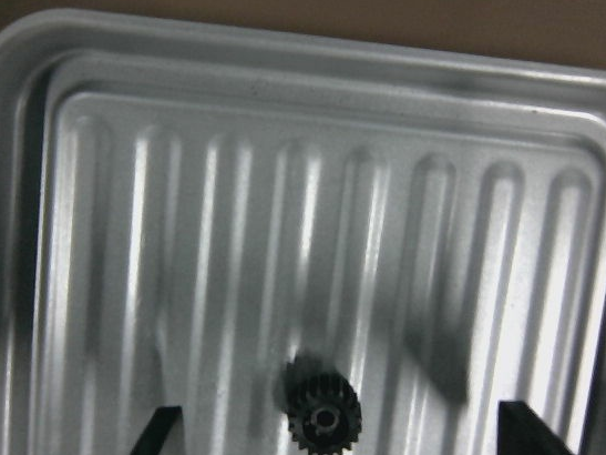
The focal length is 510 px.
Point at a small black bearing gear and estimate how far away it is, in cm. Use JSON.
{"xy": [322, 404], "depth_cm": 14.7}
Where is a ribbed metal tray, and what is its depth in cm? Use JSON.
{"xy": [202, 204], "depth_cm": 15.1}
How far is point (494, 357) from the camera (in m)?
0.158
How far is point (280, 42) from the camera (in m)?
0.136
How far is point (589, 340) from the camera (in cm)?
15.8
